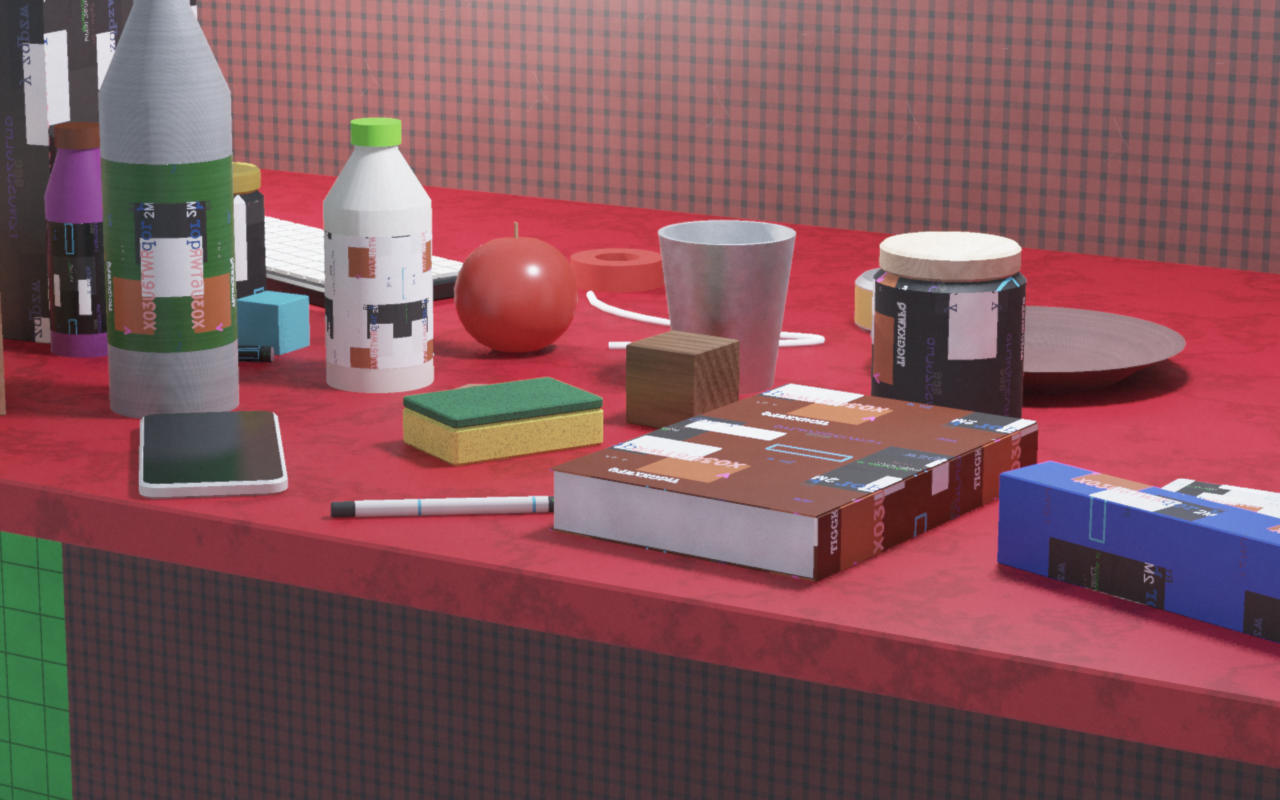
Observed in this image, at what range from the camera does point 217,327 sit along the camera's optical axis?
1.776 metres

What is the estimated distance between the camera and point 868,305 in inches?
78.76

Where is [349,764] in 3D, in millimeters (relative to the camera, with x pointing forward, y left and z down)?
(2752, 262, 329)

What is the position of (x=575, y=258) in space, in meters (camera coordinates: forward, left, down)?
(2.164, 0.046, -0.100)

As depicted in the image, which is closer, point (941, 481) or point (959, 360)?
point (941, 481)

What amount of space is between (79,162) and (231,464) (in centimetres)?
35.2

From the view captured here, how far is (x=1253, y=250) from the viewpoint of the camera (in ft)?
7.291

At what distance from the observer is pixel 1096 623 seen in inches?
55.10

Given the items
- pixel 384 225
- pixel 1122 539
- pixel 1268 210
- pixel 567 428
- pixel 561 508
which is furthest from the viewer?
pixel 1268 210

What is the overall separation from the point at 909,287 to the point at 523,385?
22.6 centimetres

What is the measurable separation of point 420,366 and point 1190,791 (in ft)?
2.633

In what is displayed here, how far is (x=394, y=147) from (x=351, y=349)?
0.124m

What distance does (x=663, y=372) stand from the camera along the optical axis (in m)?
1.747

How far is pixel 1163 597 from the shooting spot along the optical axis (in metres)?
1.417

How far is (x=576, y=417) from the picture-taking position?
1.704 metres

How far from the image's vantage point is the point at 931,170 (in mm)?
2341

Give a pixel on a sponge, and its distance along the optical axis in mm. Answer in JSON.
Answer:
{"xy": [502, 421], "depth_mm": 1680}

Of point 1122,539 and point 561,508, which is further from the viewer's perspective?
point 561,508

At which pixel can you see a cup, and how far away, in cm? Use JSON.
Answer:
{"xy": [730, 287], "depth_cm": 181.5}
